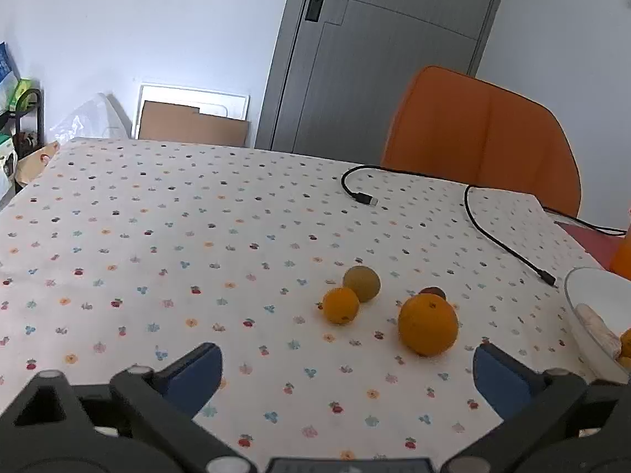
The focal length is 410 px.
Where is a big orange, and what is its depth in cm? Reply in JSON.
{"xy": [427, 325], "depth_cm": 25.4}
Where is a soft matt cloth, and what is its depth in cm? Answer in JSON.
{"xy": [144, 235], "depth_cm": 29.3}
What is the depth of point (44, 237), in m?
0.25
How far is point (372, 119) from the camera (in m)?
1.68
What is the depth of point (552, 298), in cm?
37.9
